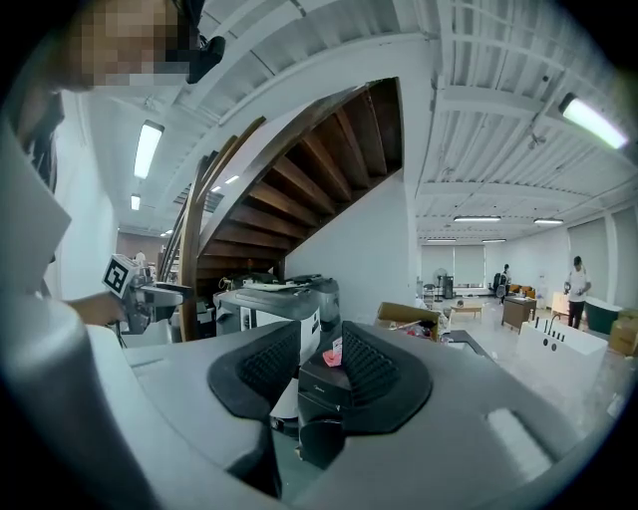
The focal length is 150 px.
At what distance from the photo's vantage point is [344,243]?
1943 millimetres

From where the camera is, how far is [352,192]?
6.202 feet

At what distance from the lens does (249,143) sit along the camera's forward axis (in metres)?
1.041

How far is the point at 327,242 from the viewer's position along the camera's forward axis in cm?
203.1

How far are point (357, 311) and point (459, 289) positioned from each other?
5342 millimetres

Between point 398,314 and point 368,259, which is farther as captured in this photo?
point 368,259

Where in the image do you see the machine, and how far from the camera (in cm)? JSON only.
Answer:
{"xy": [321, 384], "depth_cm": 46.2}

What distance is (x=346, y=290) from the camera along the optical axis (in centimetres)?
189.6

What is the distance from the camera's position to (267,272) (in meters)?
2.389

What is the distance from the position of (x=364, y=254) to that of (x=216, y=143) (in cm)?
203.8

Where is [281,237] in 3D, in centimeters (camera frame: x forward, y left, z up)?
(202.8, 53.3, 17.2)

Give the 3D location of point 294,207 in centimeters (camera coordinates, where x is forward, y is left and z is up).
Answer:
(153.4, 27.1, 44.5)

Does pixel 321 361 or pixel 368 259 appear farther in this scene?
pixel 368 259

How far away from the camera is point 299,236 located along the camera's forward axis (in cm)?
201.8

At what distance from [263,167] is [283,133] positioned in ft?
0.893

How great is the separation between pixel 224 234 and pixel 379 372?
1564mm

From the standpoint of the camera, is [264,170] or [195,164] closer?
[264,170]

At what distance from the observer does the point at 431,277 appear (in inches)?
202.65
